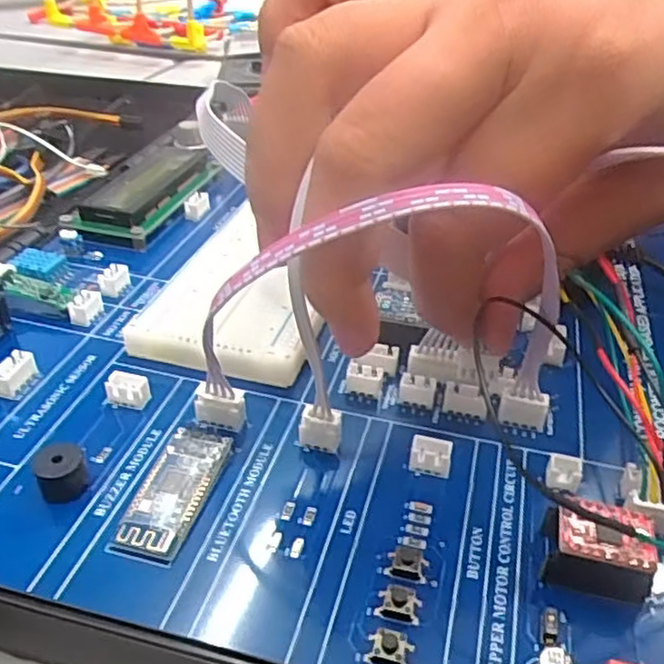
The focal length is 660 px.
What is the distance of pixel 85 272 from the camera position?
246mm

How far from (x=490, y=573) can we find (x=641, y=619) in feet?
0.108

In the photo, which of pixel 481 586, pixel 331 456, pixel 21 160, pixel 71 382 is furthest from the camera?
pixel 21 160

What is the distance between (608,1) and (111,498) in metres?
0.156

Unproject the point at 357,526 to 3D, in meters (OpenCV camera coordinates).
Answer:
(0.006, 0.047, 0.159)

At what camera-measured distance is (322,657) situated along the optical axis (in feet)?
0.436

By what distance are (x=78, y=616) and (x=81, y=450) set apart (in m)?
0.048

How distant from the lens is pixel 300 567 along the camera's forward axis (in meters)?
0.149

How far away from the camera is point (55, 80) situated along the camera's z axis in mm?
455

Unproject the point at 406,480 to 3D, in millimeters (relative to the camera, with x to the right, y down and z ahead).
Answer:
(20, 39, 171)

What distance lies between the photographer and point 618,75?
0.414 ft

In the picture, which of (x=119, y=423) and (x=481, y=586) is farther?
(x=119, y=423)

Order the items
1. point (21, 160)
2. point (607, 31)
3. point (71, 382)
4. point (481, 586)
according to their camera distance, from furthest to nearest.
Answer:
point (21, 160), point (71, 382), point (481, 586), point (607, 31)

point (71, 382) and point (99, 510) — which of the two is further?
point (71, 382)

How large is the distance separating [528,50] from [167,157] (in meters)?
0.219

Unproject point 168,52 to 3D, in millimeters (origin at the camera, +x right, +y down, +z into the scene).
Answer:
(-155, -266, 634)

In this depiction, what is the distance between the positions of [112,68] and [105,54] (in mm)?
23

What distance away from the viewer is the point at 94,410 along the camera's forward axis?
0.618ft

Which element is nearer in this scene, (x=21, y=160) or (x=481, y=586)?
(x=481, y=586)

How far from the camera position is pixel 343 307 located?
0.144 m

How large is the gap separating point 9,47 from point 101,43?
9.0 cm

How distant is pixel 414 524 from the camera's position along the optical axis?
160 millimetres

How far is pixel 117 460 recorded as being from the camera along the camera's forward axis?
0.174 metres
